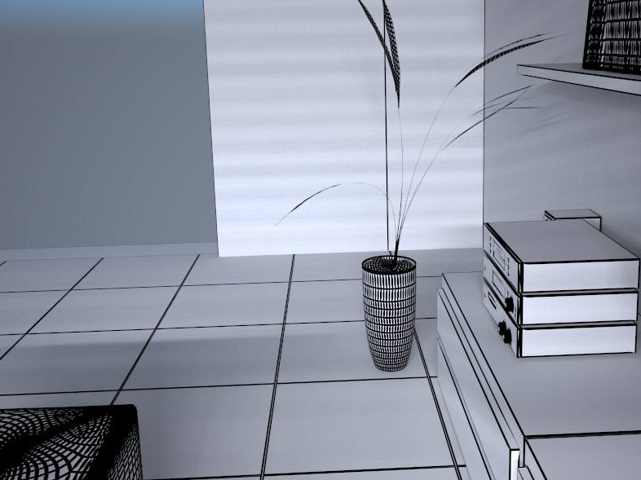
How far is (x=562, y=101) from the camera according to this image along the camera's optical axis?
2.86 meters

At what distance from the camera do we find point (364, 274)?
284 cm

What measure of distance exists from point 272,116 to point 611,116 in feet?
7.75

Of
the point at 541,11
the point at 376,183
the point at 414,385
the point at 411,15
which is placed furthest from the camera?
the point at 376,183

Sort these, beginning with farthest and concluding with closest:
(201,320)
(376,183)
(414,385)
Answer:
(376,183) > (201,320) > (414,385)

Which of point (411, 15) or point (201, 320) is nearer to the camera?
point (201, 320)

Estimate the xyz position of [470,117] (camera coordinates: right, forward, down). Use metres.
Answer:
(0.92, 4.32, -0.75)

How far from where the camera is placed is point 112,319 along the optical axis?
143 inches

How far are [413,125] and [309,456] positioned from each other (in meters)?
2.46

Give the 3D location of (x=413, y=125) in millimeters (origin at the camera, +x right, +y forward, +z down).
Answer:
(566, 4338, -698)

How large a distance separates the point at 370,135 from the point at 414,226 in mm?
640

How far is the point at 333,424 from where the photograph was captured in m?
2.58

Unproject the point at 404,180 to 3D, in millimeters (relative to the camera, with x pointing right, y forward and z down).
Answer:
(519, 4431, -369)

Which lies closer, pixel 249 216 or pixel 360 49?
pixel 360 49

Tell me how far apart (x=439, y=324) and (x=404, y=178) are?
189 cm

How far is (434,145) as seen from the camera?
4.37m

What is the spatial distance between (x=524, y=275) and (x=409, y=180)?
8.42 ft

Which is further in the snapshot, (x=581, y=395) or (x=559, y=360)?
(x=559, y=360)

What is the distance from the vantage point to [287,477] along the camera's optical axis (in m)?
2.30

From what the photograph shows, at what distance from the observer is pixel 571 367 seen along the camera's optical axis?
1919 millimetres

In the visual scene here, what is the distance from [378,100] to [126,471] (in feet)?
10.3

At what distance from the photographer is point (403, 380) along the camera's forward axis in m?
2.87

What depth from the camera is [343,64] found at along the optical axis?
13.9 ft
